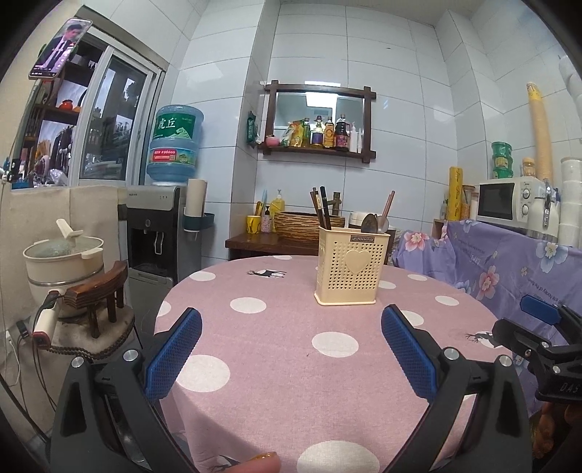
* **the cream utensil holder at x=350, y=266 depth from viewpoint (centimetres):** 43.0
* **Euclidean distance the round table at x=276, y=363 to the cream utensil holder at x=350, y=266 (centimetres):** 24.4
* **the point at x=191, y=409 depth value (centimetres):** 16.1
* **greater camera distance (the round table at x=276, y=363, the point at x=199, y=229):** point at x=199, y=229
